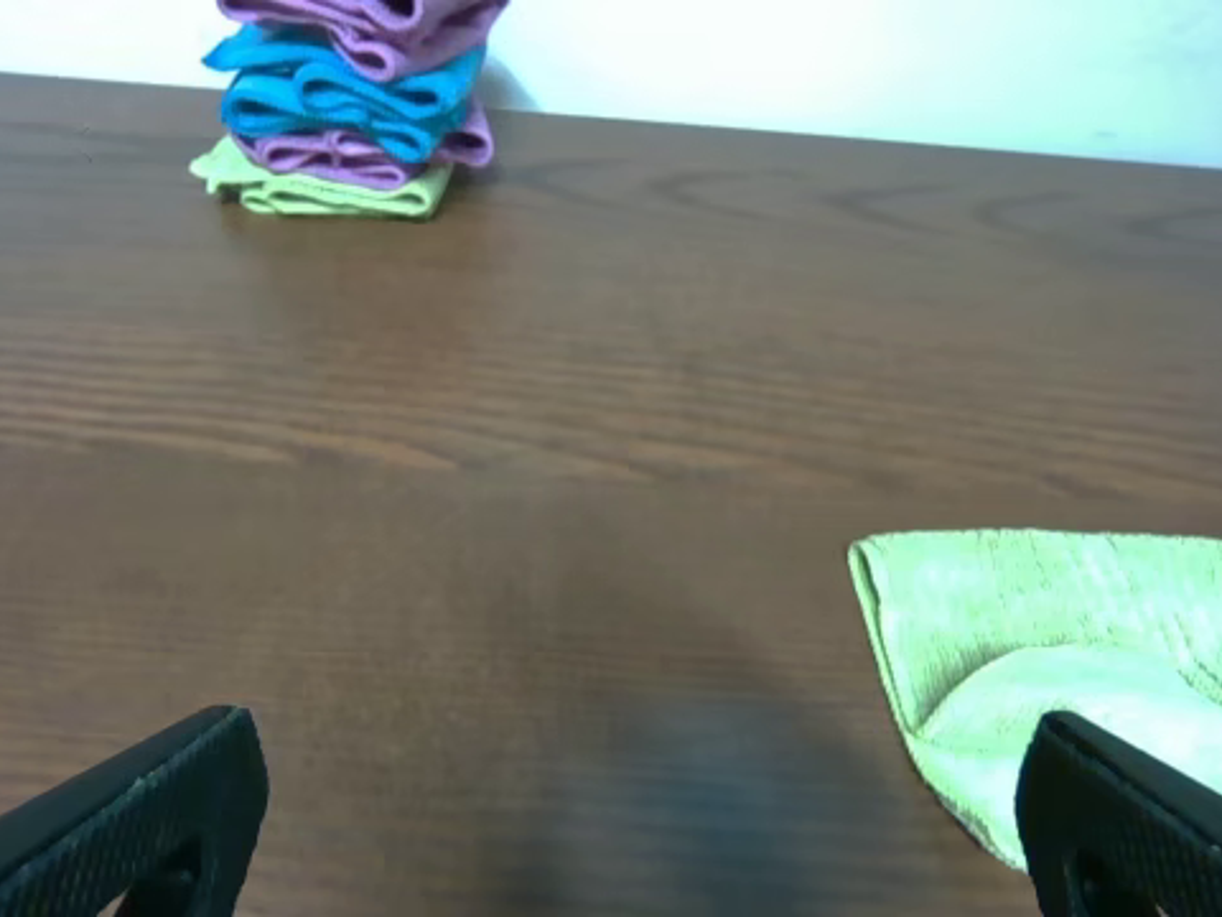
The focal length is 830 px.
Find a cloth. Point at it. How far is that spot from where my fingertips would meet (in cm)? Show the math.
Where the fingertips would meet: pixel (626, 752), depth ≈ 9.5 cm
Cloth: pixel (299, 194), depth ≈ 43.7 cm
Ahead = object depth − fingertip depth = 43.7 − 9.5 = 34.2 cm
Right of the fingertips ≈ -17.7 cm
Down from the fingertips ≈ -17.4 cm
Total distance = √(ahead² + right² + down²) = √(34.2² + (-17.7)² + (-17.4)²) = 42.3 cm
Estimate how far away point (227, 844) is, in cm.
8.9
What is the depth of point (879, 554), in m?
0.30
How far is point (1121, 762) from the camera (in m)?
0.08
